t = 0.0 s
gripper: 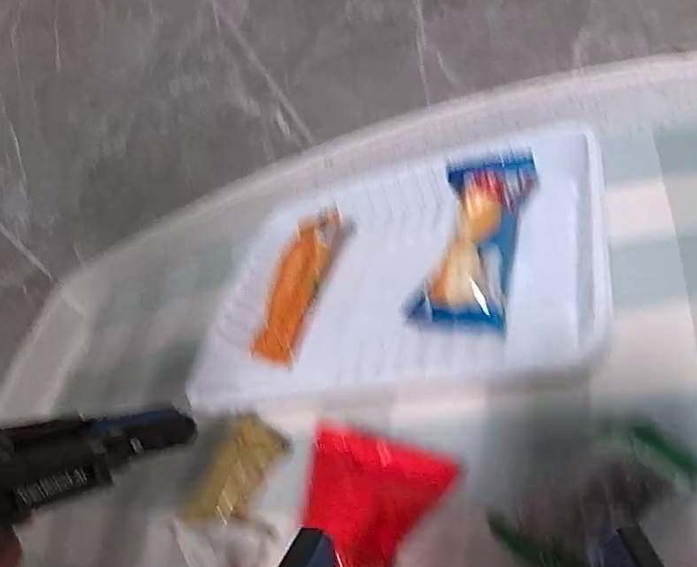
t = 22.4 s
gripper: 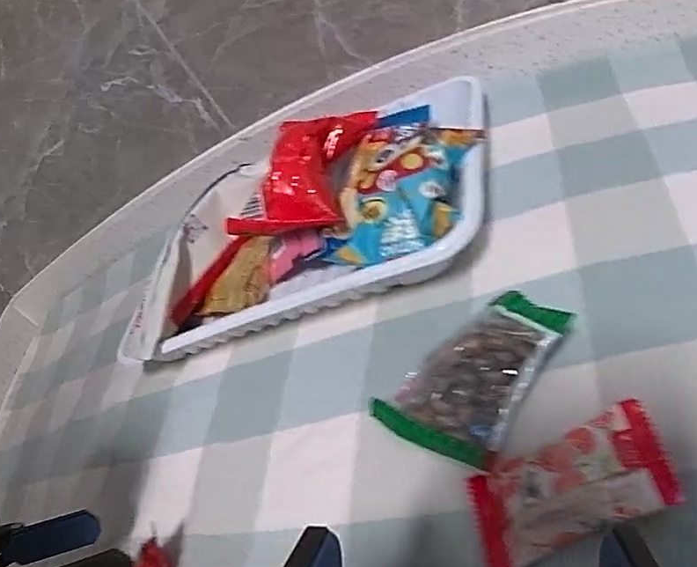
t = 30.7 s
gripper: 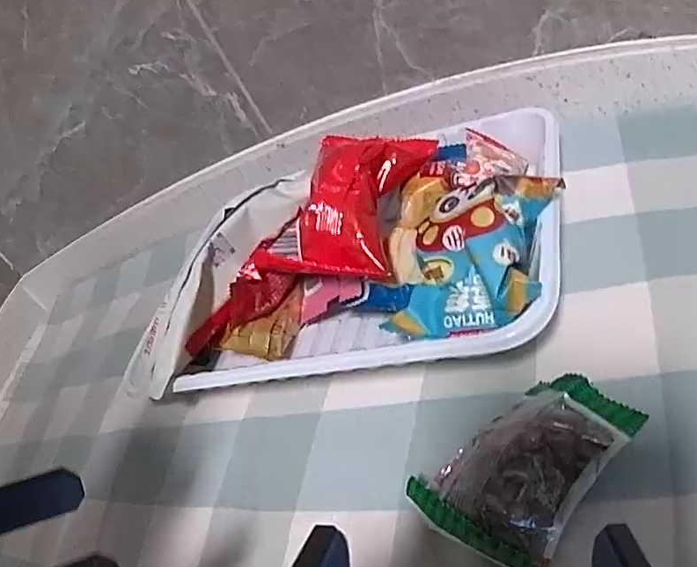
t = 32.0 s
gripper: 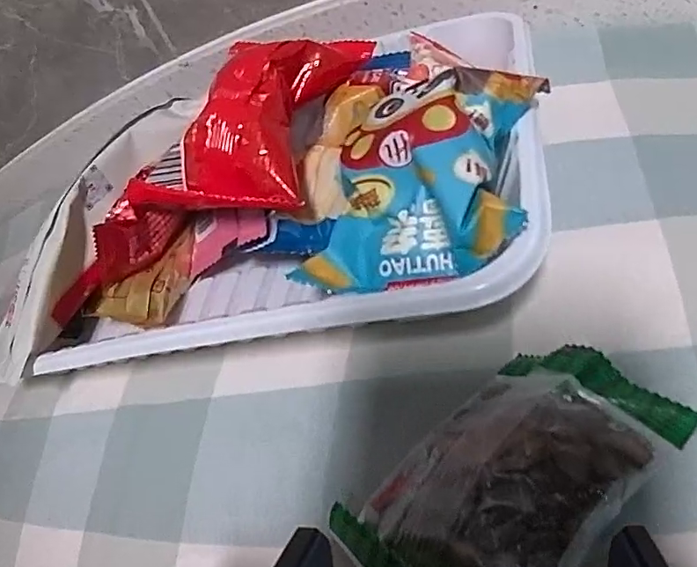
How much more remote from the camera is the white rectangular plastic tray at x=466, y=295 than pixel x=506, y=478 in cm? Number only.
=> 2.8
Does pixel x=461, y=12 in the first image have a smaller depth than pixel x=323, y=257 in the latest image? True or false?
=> false
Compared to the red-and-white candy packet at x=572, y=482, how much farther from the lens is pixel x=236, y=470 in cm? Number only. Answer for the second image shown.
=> 11.2
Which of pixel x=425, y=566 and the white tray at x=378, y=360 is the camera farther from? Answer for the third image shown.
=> white tray at x=378, y=360
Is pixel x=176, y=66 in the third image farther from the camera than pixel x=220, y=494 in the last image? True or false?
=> true
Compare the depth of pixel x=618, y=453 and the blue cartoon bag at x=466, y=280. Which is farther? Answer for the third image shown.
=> blue cartoon bag at x=466, y=280
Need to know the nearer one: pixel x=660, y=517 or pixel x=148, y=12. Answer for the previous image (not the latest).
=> pixel x=660, y=517
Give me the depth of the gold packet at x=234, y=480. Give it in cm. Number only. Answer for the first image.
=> 30.2
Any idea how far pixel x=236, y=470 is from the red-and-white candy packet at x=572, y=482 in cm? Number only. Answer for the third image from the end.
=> 17.5
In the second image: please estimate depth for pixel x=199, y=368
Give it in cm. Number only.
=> 34.6
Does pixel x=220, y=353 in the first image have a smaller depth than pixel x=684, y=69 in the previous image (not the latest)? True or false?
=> false
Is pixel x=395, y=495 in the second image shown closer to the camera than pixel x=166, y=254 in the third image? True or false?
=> true
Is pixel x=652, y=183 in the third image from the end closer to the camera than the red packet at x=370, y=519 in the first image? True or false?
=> false
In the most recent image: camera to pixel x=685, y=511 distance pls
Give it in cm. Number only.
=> 10.0
